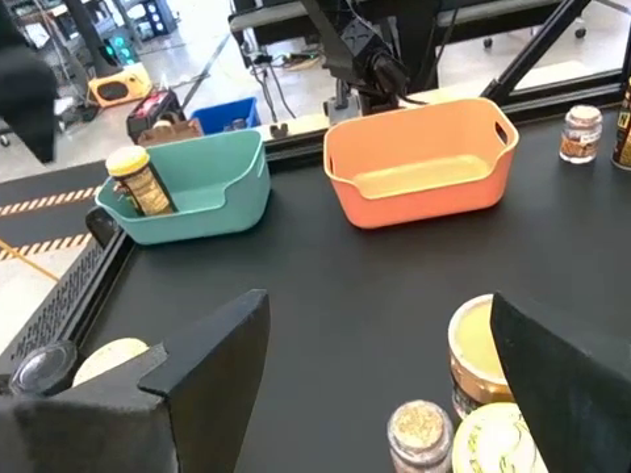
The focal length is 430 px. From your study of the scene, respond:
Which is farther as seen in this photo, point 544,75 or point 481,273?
point 544,75

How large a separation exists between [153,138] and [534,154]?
219.9 cm

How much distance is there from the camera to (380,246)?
0.471 meters

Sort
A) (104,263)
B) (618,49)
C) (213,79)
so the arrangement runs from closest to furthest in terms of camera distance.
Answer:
(104,263) → (618,49) → (213,79)

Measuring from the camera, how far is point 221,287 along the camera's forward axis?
48.2cm

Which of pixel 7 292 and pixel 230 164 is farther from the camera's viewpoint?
pixel 7 292

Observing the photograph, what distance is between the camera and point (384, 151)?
1.846 ft

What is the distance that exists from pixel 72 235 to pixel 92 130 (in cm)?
160.1

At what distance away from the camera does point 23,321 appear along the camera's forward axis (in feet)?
6.326

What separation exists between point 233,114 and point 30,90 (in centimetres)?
273.0

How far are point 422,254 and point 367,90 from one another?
10.40 inches

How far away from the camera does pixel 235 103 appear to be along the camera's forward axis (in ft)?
9.579

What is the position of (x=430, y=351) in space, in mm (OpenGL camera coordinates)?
(98, -97, -354)

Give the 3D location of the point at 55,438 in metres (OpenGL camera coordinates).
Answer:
(-0.024, -0.019, -0.041)

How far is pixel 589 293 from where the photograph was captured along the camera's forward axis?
35.7cm

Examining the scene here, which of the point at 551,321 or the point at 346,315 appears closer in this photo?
the point at 551,321

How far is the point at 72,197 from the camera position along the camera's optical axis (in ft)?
9.024

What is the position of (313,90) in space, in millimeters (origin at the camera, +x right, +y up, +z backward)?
(-9, 1053, -3077)

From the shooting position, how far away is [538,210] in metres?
0.452

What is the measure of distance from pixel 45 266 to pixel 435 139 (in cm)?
227.9

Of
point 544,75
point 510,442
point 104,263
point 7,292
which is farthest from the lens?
point 7,292

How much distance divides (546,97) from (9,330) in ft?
7.169

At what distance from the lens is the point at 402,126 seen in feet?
1.790
